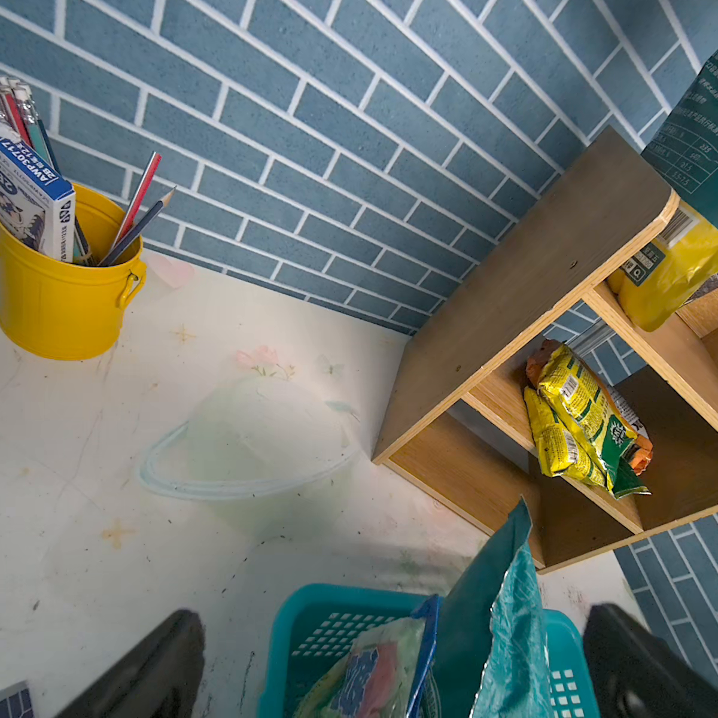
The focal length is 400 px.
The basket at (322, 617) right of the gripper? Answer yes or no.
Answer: No.
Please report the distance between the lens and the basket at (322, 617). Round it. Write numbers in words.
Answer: Thirty-one centimetres.
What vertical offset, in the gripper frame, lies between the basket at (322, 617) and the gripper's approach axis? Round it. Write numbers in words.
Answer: Down: twenty centimetres.
